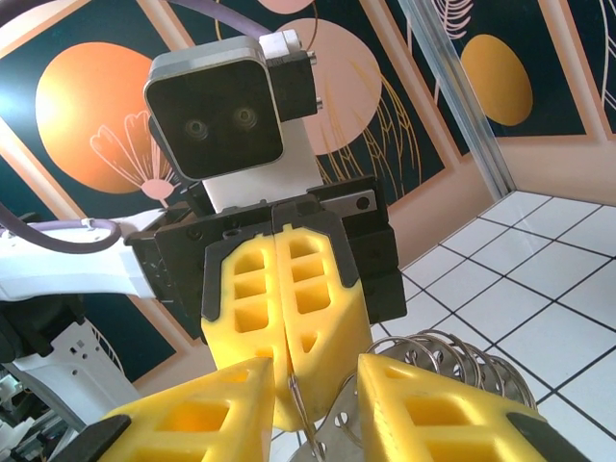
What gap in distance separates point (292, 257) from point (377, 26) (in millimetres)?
741

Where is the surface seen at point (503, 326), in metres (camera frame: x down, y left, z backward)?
(0.125, -0.268, -0.516)

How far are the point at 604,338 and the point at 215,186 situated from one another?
1.550 feet

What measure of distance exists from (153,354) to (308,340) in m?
0.792

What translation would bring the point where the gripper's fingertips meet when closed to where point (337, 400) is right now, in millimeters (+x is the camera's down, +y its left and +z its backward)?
(11, -6, -11)

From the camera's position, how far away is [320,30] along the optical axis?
0.717 meters

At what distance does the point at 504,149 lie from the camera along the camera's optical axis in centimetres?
78.8

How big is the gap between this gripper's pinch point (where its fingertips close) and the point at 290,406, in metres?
0.014

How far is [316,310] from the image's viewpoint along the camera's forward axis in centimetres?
11.9

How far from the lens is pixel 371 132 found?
2.559ft

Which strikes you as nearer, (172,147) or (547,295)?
(172,147)

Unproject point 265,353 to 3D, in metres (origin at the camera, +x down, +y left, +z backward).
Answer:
(0.033, 0.012, -0.106)

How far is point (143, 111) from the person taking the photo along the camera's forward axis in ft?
2.258

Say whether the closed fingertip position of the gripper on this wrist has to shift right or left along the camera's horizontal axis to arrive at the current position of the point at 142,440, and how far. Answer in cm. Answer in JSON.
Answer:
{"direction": "left", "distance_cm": 2.7}

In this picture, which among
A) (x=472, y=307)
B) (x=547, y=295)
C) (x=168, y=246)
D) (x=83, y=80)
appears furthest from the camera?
(x=83, y=80)

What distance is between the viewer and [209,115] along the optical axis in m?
0.133

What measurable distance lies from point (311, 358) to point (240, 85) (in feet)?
0.300

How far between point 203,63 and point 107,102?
662mm

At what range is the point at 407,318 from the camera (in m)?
0.649

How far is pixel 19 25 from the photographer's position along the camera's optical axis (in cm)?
62.3

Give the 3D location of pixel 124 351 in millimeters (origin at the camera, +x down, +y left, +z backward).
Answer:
(242, 379, -782)

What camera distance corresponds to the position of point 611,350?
40.6 centimetres

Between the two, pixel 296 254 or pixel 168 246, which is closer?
pixel 296 254

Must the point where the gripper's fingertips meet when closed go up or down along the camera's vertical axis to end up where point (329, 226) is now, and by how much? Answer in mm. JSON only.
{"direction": "up", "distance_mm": 37}

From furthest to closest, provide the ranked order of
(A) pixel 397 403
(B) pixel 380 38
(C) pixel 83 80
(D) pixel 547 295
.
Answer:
1. (B) pixel 380 38
2. (C) pixel 83 80
3. (D) pixel 547 295
4. (A) pixel 397 403

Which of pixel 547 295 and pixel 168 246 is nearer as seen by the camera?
pixel 168 246

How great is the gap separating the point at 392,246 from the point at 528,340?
1.334ft
